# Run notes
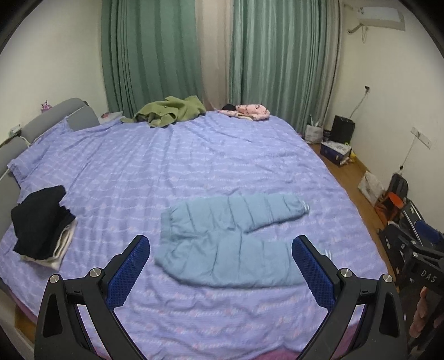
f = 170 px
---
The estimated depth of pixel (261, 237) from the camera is 19.9 inches.
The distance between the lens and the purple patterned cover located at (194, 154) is 33.4 inches.
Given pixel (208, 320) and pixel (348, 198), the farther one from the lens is pixel (348, 198).
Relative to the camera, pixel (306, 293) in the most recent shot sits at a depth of 13.8 inches.
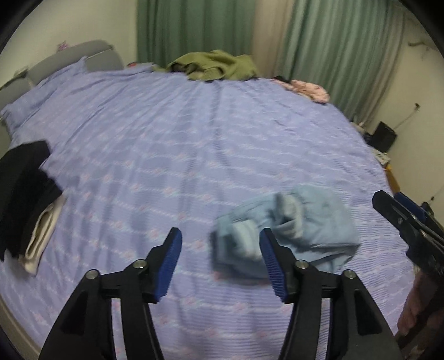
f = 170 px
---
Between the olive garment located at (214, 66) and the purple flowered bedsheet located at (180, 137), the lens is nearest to the purple flowered bedsheet.
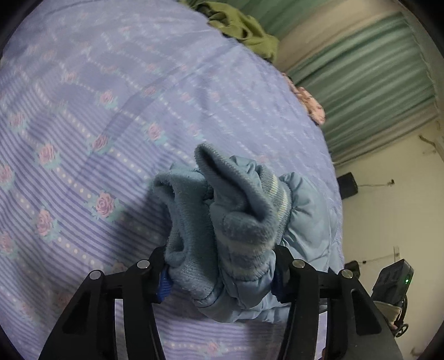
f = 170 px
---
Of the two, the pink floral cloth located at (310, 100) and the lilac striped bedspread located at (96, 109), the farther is the pink floral cloth.
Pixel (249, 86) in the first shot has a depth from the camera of 78.2 inches.
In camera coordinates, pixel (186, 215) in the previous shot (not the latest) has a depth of 12.8 inches.
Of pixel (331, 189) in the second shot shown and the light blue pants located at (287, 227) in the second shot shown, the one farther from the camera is pixel (331, 189) in the second shot shown.
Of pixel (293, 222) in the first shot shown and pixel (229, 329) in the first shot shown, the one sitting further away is pixel (293, 222) in the first shot shown.
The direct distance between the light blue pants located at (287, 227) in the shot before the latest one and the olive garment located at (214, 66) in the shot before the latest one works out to 40.3 inches.
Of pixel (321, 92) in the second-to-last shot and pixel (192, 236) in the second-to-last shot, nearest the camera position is pixel (192, 236) in the second-to-last shot.
